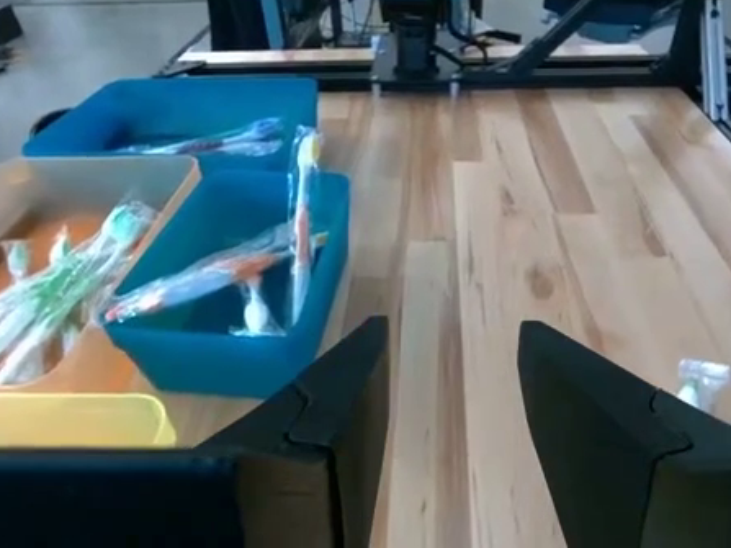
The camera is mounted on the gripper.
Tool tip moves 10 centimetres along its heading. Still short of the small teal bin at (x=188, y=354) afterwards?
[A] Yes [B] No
A
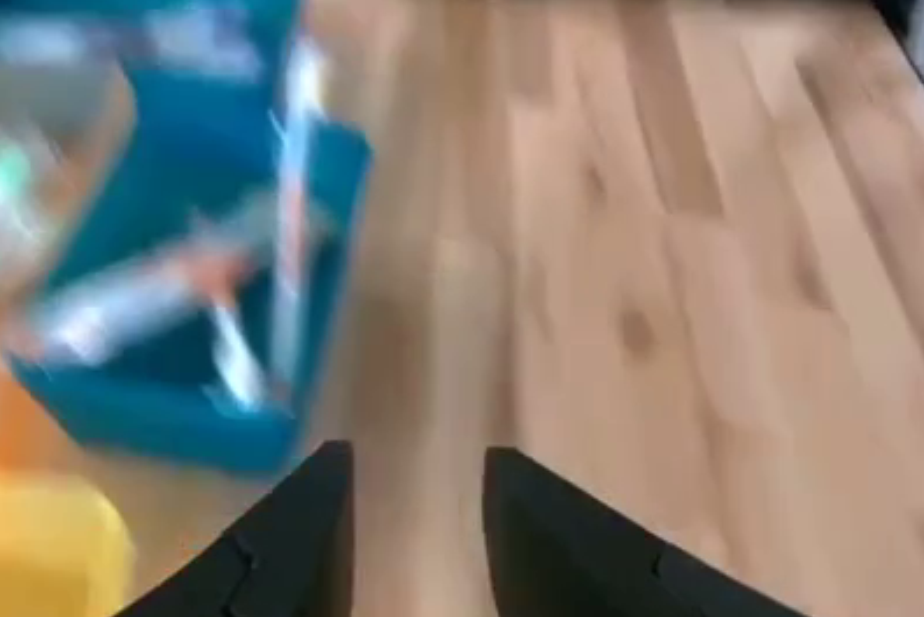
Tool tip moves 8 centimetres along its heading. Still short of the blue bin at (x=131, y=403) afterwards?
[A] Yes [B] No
A
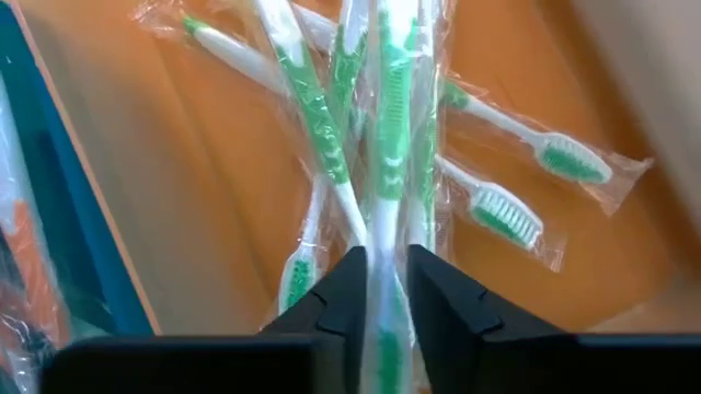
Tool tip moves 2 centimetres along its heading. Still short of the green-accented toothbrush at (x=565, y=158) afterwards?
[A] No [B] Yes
B
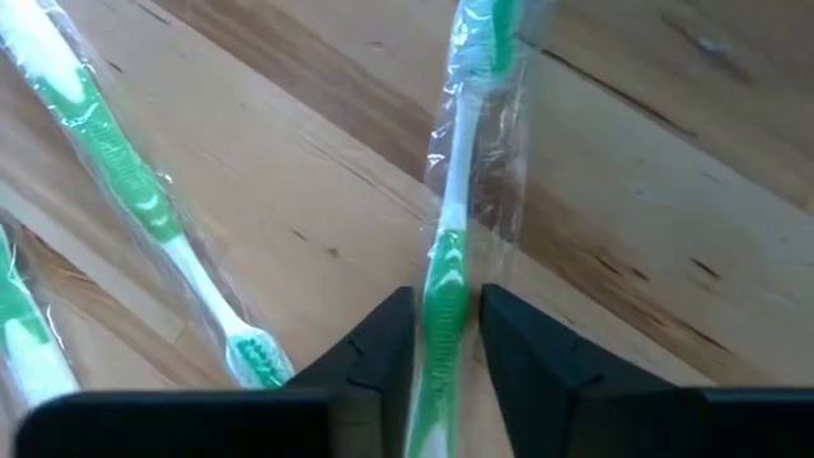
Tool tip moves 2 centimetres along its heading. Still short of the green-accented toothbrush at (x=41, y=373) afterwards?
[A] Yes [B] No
B
